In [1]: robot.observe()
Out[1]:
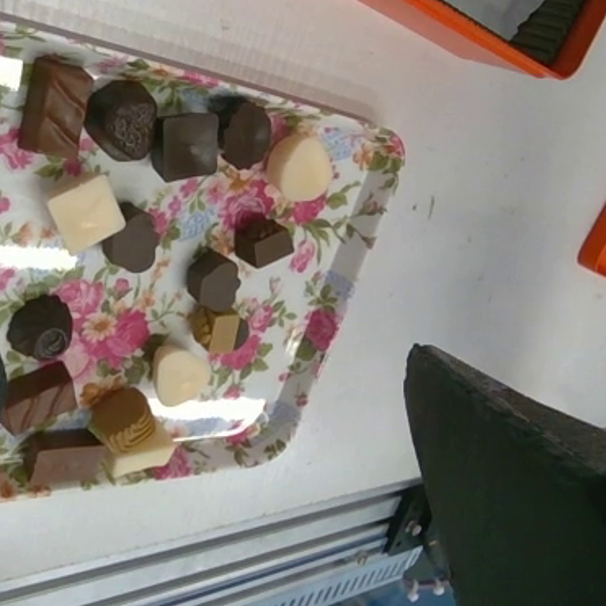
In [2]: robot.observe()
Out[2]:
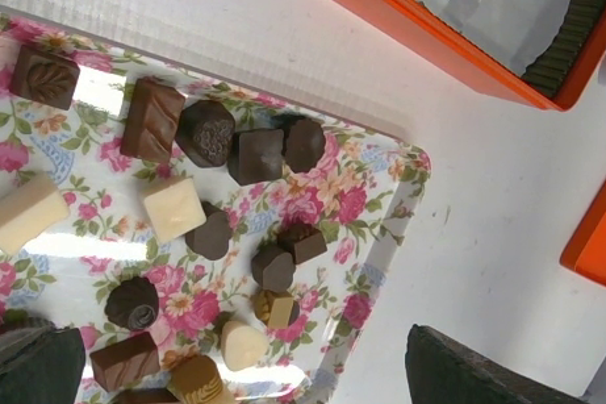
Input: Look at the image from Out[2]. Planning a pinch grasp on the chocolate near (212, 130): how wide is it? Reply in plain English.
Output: It measures about 1.0in.
